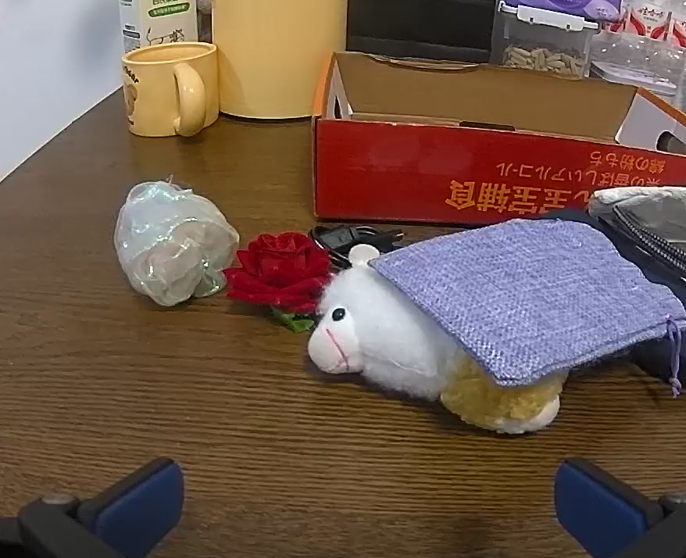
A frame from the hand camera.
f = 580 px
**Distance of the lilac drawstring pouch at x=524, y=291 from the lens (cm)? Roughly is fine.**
The estimated depth of the lilac drawstring pouch at x=524, y=291 from the camera is 23 cm.

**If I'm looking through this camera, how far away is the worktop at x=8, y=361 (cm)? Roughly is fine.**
In camera coordinates, the worktop at x=8, y=361 has a depth of 27 cm.

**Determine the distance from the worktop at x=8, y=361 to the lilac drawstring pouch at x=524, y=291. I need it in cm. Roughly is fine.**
Straight-line distance, the worktop at x=8, y=361 to the lilac drawstring pouch at x=524, y=291: 26 cm.

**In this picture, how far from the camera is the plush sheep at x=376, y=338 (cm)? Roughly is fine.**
The z-distance from the camera to the plush sheep at x=376, y=338 is 24 cm.

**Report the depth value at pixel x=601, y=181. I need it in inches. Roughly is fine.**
The range from the camera to pixel x=601, y=181 is 14 in.

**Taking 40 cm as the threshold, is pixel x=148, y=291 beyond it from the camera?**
No.

